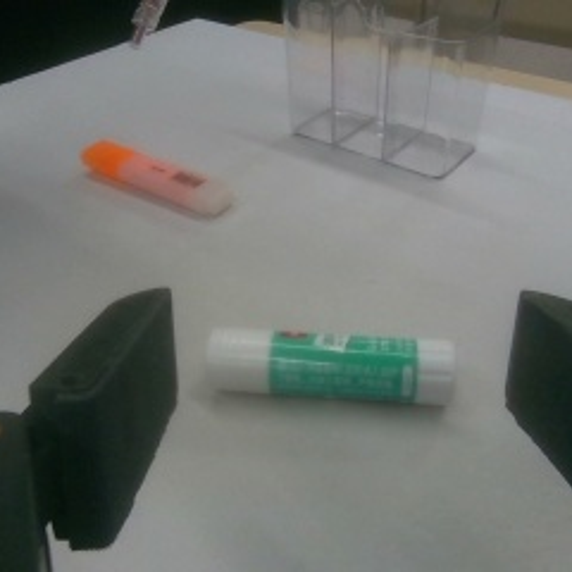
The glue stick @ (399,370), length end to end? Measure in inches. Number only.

3.7

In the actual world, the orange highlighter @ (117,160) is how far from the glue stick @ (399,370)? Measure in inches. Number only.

9.7

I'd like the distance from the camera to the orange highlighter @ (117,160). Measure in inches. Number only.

13.6

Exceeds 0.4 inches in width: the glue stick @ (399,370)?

Yes

